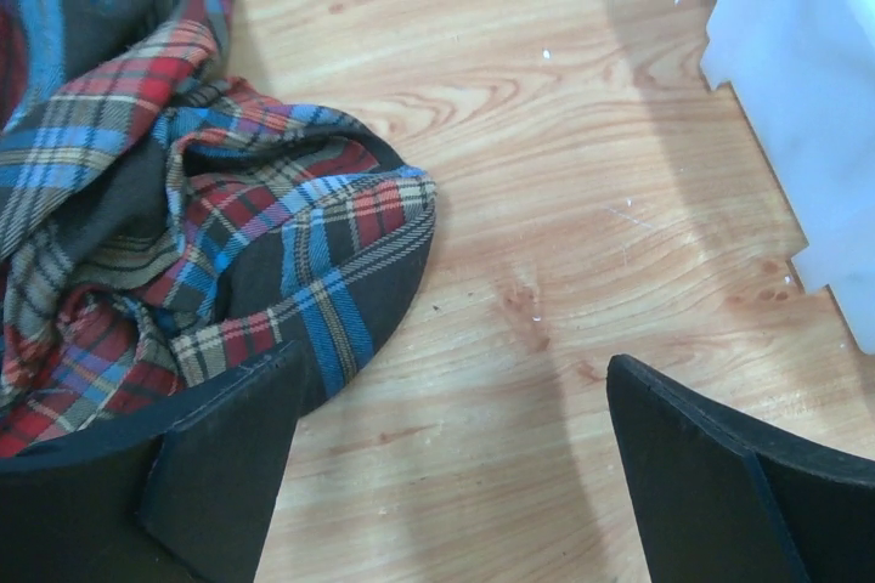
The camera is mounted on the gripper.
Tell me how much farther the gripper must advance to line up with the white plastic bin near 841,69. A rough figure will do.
69 millimetres from the fingertips.
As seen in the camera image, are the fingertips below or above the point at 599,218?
In the camera image, the fingertips are below the point at 599,218.
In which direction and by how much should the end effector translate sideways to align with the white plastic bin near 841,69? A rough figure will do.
Looks like 111 millimetres right.
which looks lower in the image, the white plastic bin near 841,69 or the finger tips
In the image, the finger tips appear lower than the white plastic bin near 841,69.
